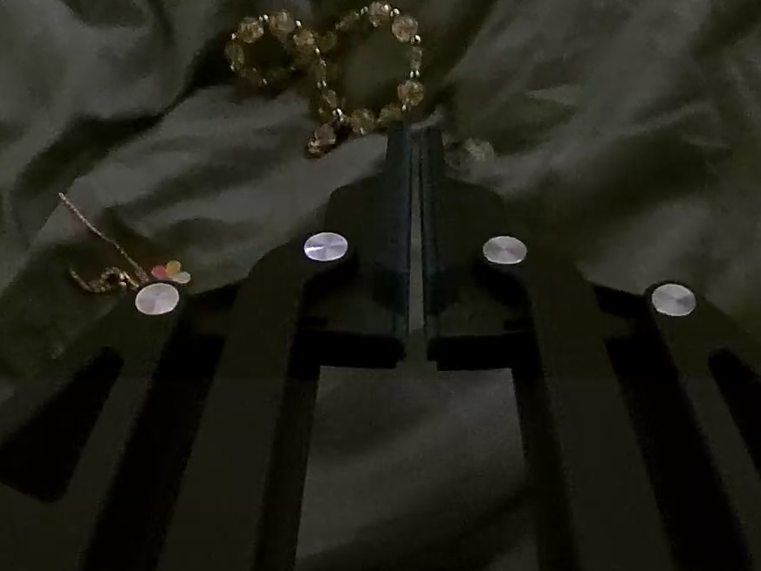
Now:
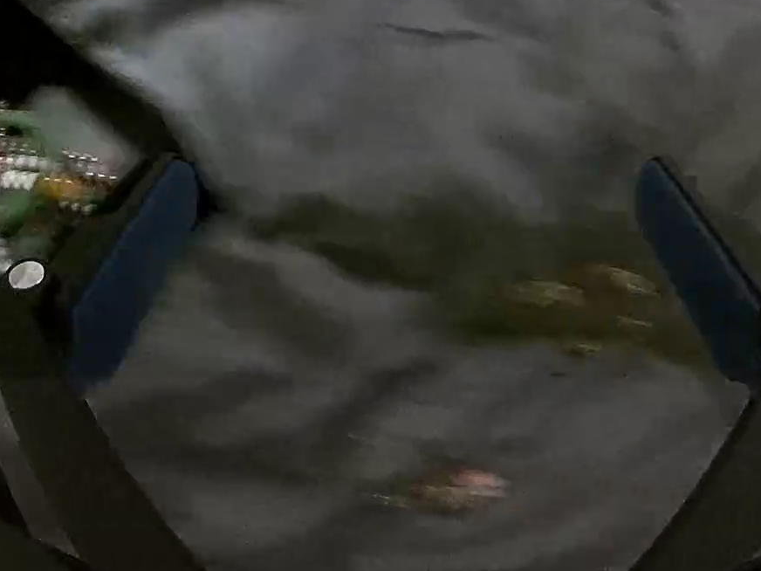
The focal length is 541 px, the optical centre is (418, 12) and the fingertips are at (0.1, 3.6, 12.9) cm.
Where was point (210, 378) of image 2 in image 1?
out of view
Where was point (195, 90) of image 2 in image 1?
out of view
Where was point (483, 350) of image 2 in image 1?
[197, 100]
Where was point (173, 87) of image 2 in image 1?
out of view
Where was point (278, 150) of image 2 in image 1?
out of view
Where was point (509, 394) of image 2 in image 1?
[215, 155]
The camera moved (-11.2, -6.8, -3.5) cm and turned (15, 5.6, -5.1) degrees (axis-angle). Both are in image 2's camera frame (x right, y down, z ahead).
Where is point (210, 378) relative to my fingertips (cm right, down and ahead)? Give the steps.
Match in image 1: out of view, so can't triangulate
Depth ~ 14.8 cm
Right of the camera ~ -7.3 cm
Down from the camera ~ 12.9 cm
From the fingertips = (right, down, depth) - fingertips = (-7.3, 12.9, 14.8) - (0.1, 3.6, 12.9) = (-7.4, 9.3, 1.9) cm
Between the fingers? no
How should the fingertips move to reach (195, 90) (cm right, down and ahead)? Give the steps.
Match in image 1: out of view, so can't triangulate
Depth ~ 24.6 cm
Right of the camera ~ -10.9 cm
Down from the camera ~ 3.8 cm
From the fingertips = (right, down, depth) - fingertips = (-10.9, 3.8, 24.6) - (0.1, 3.6, 12.9) = (-11.0, 0.2, 11.7) cm
Between the fingers? no
